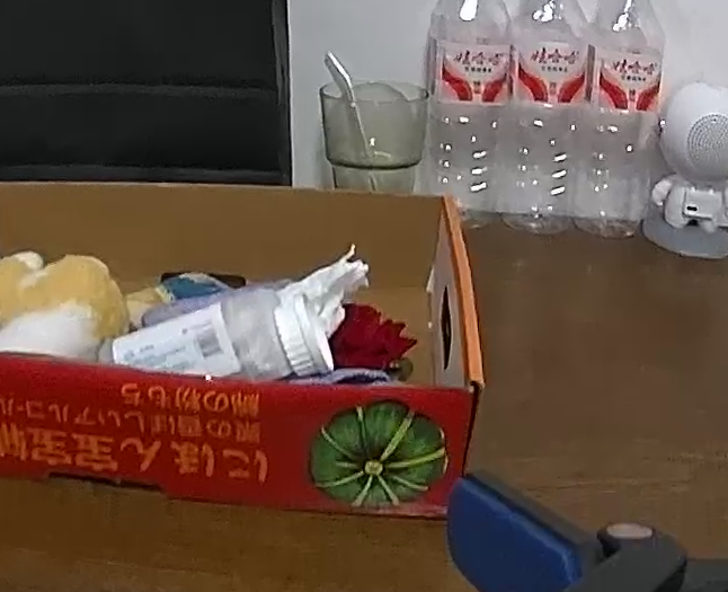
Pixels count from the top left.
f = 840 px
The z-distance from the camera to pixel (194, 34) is 562 mm.
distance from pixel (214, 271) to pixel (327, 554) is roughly 268 mm
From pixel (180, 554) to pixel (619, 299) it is 370 mm.
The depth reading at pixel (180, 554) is 340 mm.
